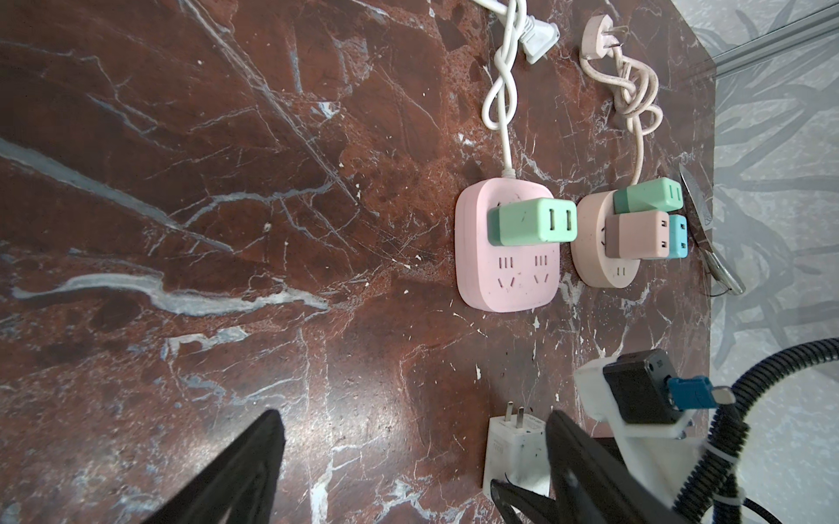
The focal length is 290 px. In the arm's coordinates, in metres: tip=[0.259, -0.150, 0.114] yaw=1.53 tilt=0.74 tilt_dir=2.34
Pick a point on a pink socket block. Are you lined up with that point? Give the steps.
Pink socket block: pixel (508, 277)
Going straight down, the gripper lands at: (323, 355)
Error right in the picture ≈ 0.131 m
Error up in the picture ≈ 0.045 m
Picture right, in the arm's axes = (cos(yaw), sin(yaw)) = (cos(1.53), sin(1.53)) = (0.041, 0.999)
Picture up, in the arm's axes = (-sin(yaw), cos(yaw)) = (-0.999, 0.041)
Move = error right × picture right + error up × picture up = 0.131 × (0.041, 0.999) + 0.045 × (-0.999, 0.041) = (-0.040, 0.133) m
New position = tip + move = (0.259, -0.150) + (-0.040, 0.133) = (0.219, -0.017) m
Length of the move = √((-0.040)² + 0.133²) = 0.139 m
Lined up (within 0.02 m)? 0.139 ≥ 0.02, so no
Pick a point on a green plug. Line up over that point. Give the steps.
Green plug: pixel (653, 195)
Going straight down, the gripper lands at: (323, 355)
Error right in the picture ≈ 0.290 m
Error up in the picture ≈ 0.118 m
Picture right, in the arm's axes = (cos(yaw), sin(yaw)) = (cos(1.53), sin(1.53)) = (0.041, 0.999)
Picture up, in the arm's axes = (-sin(yaw), cos(yaw)) = (-0.999, 0.041)
Move = error right × picture right + error up × picture up = 0.290 × (0.041, 0.999) + 0.118 × (-0.999, 0.041) = (-0.106, 0.295) m
New position = tip + move = (0.259, -0.150) + (-0.106, 0.295) = (0.153, 0.145) m
Length of the move = √((-0.106)² + 0.295²) = 0.313 m
Lined up already (within 0.02 m)? 0.313 ≥ 0.02, so no
